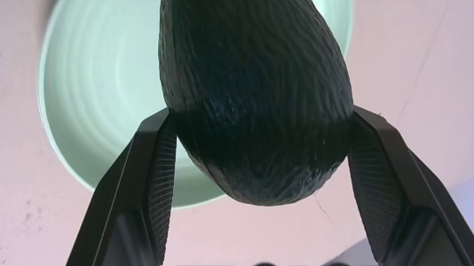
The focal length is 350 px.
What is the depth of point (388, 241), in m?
0.090
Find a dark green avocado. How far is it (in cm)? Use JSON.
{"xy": [256, 80], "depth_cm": 9.3}
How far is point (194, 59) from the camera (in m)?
0.096
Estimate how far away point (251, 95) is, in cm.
9.4
